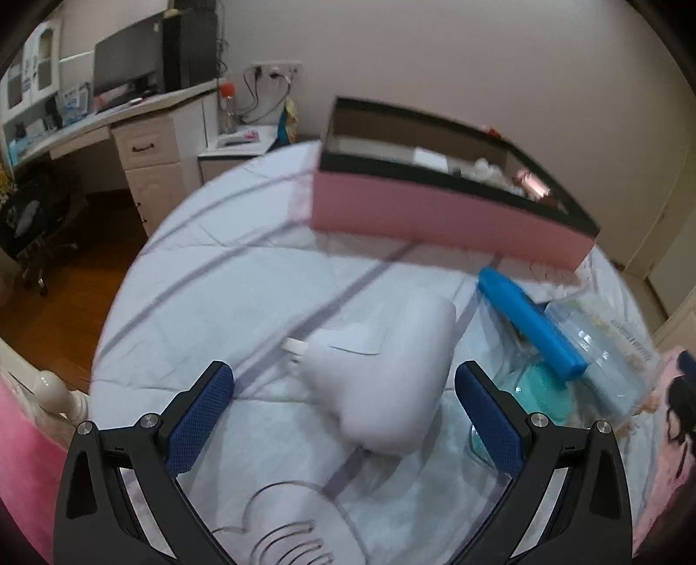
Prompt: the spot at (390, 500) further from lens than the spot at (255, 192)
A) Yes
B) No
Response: B) No

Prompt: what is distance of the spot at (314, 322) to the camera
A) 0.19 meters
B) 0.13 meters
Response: B) 0.13 meters

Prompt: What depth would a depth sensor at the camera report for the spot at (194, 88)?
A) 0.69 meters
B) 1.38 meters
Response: A) 0.69 meters

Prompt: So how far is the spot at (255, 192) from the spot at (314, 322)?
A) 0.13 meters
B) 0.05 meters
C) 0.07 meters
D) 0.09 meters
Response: A) 0.13 meters

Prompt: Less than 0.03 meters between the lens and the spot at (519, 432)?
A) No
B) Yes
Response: A) No

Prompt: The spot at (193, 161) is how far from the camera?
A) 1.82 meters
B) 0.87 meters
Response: B) 0.87 meters

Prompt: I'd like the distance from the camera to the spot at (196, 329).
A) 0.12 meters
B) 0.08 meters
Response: A) 0.12 meters

